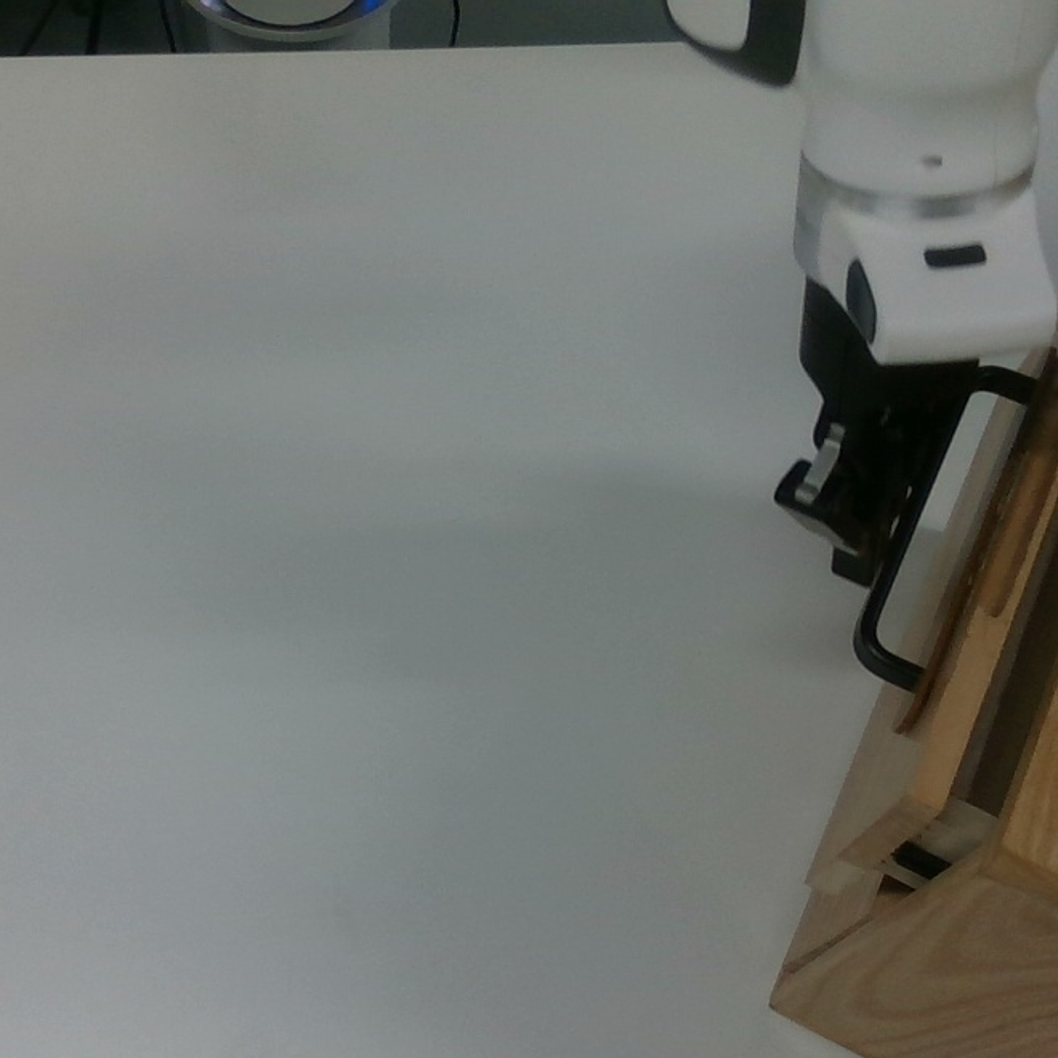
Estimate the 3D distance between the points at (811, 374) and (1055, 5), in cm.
17.4
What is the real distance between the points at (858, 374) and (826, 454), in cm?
4.3
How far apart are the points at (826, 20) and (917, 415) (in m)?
0.20
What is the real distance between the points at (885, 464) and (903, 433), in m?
0.02
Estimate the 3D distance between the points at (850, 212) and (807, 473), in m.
0.13
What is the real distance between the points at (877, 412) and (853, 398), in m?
0.02
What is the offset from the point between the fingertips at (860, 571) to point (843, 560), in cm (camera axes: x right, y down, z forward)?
-1.3, -0.5, -1.5
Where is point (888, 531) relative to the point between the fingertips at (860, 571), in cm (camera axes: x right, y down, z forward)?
0.6, -1.9, -2.5
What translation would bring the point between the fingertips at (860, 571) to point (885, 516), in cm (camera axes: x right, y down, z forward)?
-0.1, -2.6, -4.1
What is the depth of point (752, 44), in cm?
54.8
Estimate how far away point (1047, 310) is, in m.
0.51
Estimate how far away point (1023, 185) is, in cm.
54.0
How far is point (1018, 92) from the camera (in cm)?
51.0
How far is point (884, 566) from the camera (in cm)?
70.5
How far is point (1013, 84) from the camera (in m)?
0.51
